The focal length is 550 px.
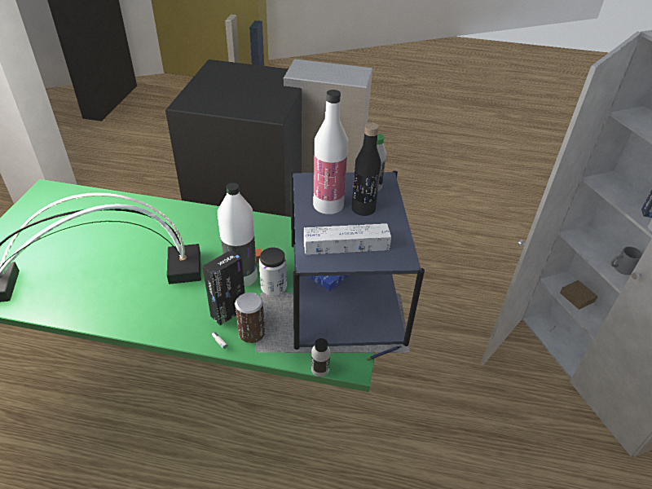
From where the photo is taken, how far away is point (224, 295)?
1359 millimetres

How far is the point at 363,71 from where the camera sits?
8.443 ft

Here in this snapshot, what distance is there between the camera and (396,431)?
87.43 inches

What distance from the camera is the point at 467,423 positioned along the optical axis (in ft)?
7.408

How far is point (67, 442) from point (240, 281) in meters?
1.294

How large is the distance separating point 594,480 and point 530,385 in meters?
0.435

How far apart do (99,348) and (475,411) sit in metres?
1.672

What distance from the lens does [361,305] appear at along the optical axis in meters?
1.463

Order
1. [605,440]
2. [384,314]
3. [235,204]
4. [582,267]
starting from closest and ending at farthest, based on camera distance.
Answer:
1. [235,204]
2. [384,314]
3. [605,440]
4. [582,267]

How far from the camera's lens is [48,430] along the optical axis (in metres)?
2.175

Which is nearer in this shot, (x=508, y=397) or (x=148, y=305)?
(x=148, y=305)

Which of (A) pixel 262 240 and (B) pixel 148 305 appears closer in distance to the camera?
(B) pixel 148 305

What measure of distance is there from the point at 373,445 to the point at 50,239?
1.401 meters

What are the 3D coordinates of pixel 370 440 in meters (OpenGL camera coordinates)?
(0.177, -0.780, -2.188)

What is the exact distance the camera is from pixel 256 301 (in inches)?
51.76

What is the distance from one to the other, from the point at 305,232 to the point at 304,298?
0.985ft

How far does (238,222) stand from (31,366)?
1.595 meters

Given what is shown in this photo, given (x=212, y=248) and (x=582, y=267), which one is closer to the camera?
(x=212, y=248)

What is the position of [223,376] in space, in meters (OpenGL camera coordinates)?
(-0.444, -0.572, -2.388)

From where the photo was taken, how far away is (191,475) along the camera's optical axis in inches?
81.16

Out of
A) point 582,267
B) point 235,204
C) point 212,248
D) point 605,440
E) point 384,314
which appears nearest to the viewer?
point 235,204

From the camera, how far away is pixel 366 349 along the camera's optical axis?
1371 millimetres

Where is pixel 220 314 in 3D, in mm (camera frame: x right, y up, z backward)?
(-266, -178, -1389)
